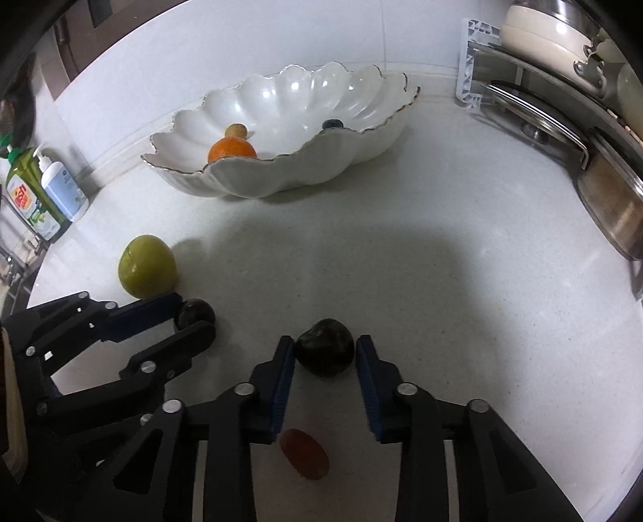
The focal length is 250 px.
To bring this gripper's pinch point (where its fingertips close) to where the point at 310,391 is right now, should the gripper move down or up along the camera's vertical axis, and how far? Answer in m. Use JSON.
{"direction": "down", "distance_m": 0.025}

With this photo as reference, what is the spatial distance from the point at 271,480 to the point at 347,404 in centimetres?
6.1

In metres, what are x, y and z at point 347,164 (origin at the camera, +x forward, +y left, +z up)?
(0.166, -0.016, 0.081)

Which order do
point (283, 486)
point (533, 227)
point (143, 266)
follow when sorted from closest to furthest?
point (283, 486), point (143, 266), point (533, 227)

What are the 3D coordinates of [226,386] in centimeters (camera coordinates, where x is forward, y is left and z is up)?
(12.6, 5.8, -6.4)

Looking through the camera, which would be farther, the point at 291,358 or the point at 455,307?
the point at 455,307

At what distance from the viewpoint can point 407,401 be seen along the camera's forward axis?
0.231 ft

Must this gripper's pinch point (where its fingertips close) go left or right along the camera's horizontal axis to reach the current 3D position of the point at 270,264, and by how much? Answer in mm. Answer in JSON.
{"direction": "left", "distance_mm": 39}

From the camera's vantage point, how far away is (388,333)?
133 millimetres

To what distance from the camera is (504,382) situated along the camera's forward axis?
106 millimetres

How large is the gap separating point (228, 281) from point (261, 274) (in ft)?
0.083

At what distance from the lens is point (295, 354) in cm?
11.8

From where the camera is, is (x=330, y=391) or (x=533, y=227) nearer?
(x=330, y=391)

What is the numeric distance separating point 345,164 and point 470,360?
0.495ft

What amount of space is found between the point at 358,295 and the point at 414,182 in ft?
0.395

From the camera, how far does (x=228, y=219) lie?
0.199 metres

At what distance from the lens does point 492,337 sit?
4.76 inches

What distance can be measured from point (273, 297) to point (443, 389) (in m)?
0.115

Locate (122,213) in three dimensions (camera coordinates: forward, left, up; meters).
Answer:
(0.248, 0.279, 0.086)

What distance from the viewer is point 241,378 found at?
0.420 feet

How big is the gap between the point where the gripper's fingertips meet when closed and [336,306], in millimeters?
26

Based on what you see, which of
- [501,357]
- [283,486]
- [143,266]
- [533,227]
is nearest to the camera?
[283,486]

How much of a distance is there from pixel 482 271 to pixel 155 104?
1.622 ft

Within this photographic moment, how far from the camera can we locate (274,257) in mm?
171

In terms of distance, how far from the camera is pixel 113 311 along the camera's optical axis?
10.0 centimetres

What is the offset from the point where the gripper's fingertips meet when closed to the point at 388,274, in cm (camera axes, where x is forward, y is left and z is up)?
(2.3, -3.9, 3.8)
